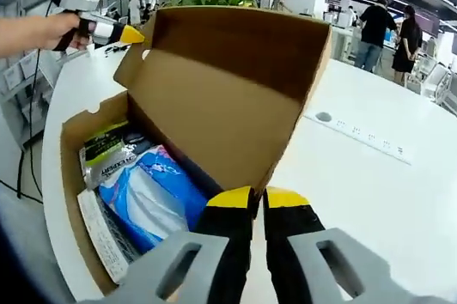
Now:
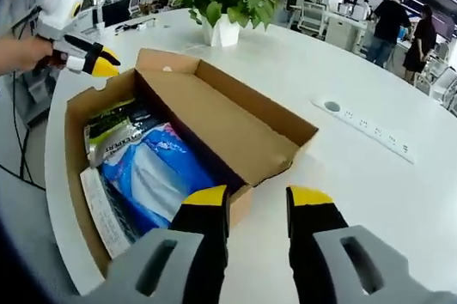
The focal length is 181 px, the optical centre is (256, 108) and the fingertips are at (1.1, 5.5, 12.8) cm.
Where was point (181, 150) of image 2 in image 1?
[175, 172]
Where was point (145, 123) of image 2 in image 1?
[139, 145]
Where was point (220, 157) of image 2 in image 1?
[213, 178]
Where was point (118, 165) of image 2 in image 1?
[114, 187]
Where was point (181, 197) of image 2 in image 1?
[179, 219]
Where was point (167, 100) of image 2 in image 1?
[159, 122]
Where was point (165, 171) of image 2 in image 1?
[160, 193]
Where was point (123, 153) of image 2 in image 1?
[119, 175]
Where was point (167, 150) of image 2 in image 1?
[162, 173]
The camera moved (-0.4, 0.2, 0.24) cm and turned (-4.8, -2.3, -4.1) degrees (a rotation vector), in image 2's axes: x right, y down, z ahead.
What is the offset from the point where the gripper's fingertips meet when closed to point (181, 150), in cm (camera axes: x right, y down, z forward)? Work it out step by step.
Same point in image 1: (175, 172)
Lens distortion: too large to triangulate
Estimated depth ≈ 17.1 cm
Right of the camera ≈ -7.7 cm
Down from the camera ≈ 4.3 cm
Offset = (right, down, depth) - fingertips = (-7.7, 4.3, 17.1) - (1.1, 5.5, 12.8) = (-8.8, -1.2, 4.3) cm
Between the fingers? no
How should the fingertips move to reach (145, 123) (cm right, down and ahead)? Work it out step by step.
Same point in image 1: (139, 145)
Lens distortion: too large to triangulate
Estimated depth ≈ 22.1 cm
Right of the camera ≈ -15.7 cm
Down from the camera ≈ 2.1 cm
Offset = (right, down, depth) - fingertips = (-15.7, 2.1, 22.1) - (1.1, 5.5, 12.8) = (-16.8, -3.4, 9.3) cm
Between the fingers? no
